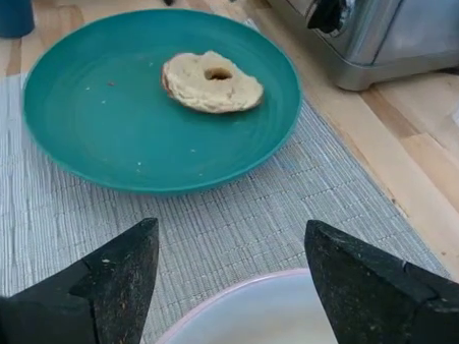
claw tip to the blue cup at column 3, row 7 distance: 432mm.
